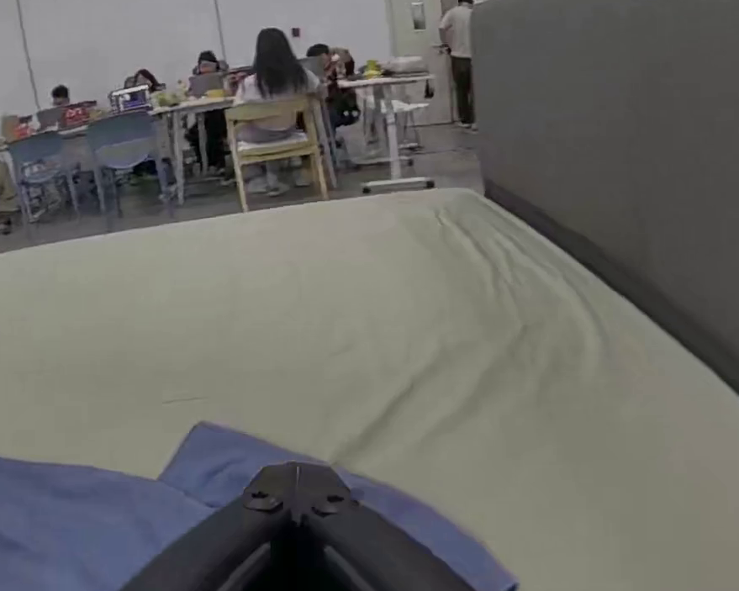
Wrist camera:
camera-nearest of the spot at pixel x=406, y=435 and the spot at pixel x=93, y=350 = The spot at pixel x=406, y=435.
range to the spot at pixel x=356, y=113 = 421.0 centimeters.
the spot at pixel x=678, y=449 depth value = 44.7 centimeters.
